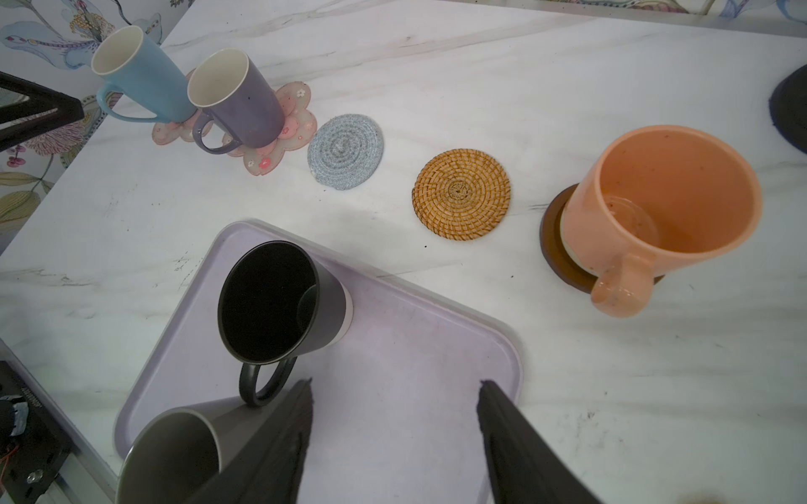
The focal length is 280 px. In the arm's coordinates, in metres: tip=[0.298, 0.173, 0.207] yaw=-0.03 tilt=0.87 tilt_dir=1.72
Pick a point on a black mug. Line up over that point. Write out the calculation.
Black mug: pixel (279, 305)
Going straight down, the gripper lands at: (436, 377)
Gap right in the picture ≈ -0.152 m
Gap up in the picture ≈ 0.061 m
Picture right, in the arm's axes = (cos(yaw), sin(yaw)) = (cos(-0.03), sin(-0.03)) = (1.000, -0.030)
Picture up, in the arm's axes = (-sin(yaw), cos(yaw)) = (0.030, 1.000)
Move = gap right · picture right + gap up · picture up = -0.152 · (1.000, -0.030) + 0.061 · (0.030, 1.000) = (-0.150, 0.066) m
Goal = tip + move = (0.298, 0.173) + (-0.150, 0.066) = (0.148, 0.239) m
Distance to move = √((-0.150)² + 0.066²) = 0.164 m
Lined up before the move (within 0.02 m)? 0.164 ≥ 0.02, so no
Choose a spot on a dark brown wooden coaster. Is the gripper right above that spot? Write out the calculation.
Dark brown wooden coaster: pixel (554, 248)
Going straight down, the gripper lands at: (436, 377)
Gap right in the picture ≈ 0.120 m
Gap up in the picture ≈ 0.110 m
Picture right, in the arm's axes = (cos(yaw), sin(yaw)) = (cos(-0.03), sin(-0.03)) = (1.000, -0.030)
Picture up, in the arm's axes = (-sin(yaw), cos(yaw)) = (0.030, 1.000)
Move = gap right · picture right + gap up · picture up = 0.120 · (1.000, -0.030) + 0.110 · (0.030, 1.000) = (0.123, 0.106) m
Goal = tip + move = (0.298, 0.173) + (0.123, 0.106) = (0.421, 0.279) m
Distance to move = √(0.123² + 0.106²) = 0.162 m
Lined up (within 0.02 m)? 0.162 ≥ 0.02, so no
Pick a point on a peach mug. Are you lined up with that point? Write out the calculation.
Peach mug: pixel (668, 210)
Going straight down, the gripper lands at: (436, 377)
Gap right in the picture ≈ 0.201 m
Gap up in the picture ≈ 0.124 m
Picture right, in the arm's axes = (cos(yaw), sin(yaw)) = (cos(-0.03), sin(-0.03)) = (1.000, -0.030)
Picture up, in the arm's axes = (-sin(yaw), cos(yaw)) = (0.030, 1.000)
Move = gap right · picture right + gap up · picture up = 0.201 · (1.000, -0.030) + 0.124 · (0.030, 1.000) = (0.205, 0.118) m
Goal = tip + move = (0.298, 0.173) + (0.205, 0.118) = (0.503, 0.291) m
Distance to move = √(0.205² + 0.118²) = 0.237 m
Lined up (within 0.02 m)? 0.237 ≥ 0.02, so no
